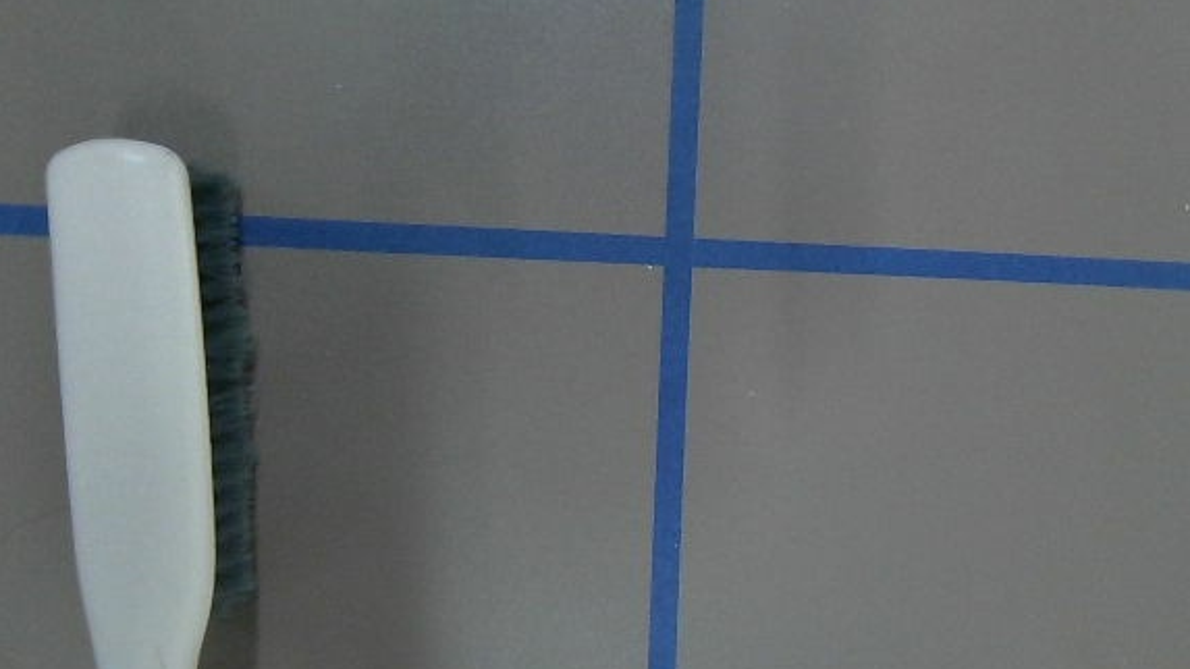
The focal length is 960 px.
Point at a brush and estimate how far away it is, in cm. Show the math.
Location: (144, 233)
Opposite edges: (72, 538), (251, 528)
Size in the image = √((251 − 72)² + (538 − 528)²) = 179 px
Real size ≈ 5.6 cm
Distance = focal length × real size / size in the image = 960 × 5.6 / 179 = 30.0 cm
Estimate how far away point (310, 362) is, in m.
0.324
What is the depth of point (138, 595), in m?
0.276
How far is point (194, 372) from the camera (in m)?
0.280
